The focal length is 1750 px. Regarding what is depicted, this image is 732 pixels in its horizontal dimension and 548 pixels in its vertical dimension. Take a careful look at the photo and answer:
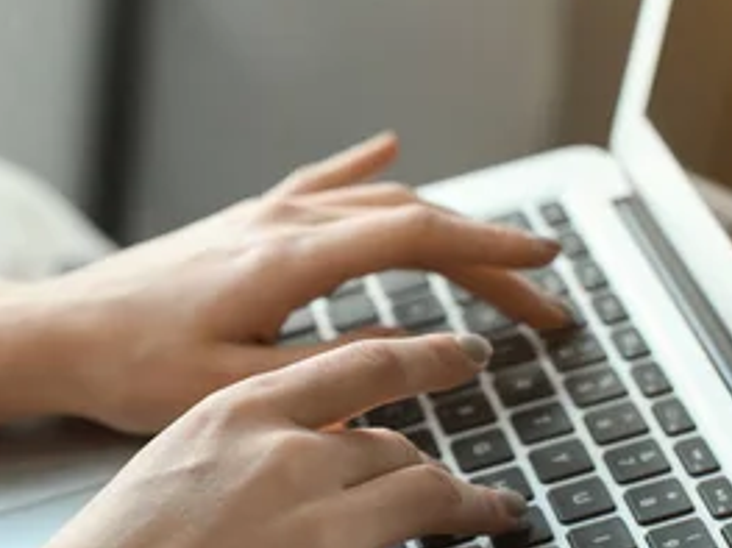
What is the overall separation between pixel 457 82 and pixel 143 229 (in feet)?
1.16

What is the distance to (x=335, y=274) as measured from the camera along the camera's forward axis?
2.20ft

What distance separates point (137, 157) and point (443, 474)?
708 millimetres

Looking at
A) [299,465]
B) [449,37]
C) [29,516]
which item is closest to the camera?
[299,465]

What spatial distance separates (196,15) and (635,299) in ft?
1.69

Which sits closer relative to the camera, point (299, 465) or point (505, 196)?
point (299, 465)

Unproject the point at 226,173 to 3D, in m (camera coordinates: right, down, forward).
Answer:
(-0.09, -0.07, 1.15)

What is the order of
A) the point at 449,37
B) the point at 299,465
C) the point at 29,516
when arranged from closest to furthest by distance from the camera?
the point at 299,465 < the point at 29,516 < the point at 449,37

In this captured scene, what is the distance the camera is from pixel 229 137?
1.13 metres

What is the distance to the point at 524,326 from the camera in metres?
0.69

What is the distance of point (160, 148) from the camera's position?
1.21 metres

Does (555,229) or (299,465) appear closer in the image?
(299,465)

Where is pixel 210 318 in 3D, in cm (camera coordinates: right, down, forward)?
(-6, 2, 67)

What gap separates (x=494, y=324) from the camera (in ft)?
2.28

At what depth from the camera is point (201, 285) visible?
2.21ft

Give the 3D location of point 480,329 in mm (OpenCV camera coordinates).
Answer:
(45, 22, 692)

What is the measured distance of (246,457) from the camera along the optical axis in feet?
1.82

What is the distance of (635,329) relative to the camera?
68 cm

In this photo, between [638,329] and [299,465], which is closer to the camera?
[299,465]

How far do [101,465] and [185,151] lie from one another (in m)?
0.53

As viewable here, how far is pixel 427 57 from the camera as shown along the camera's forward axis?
0.99 meters

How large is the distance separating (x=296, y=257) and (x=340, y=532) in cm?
15

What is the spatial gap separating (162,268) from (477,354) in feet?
0.47
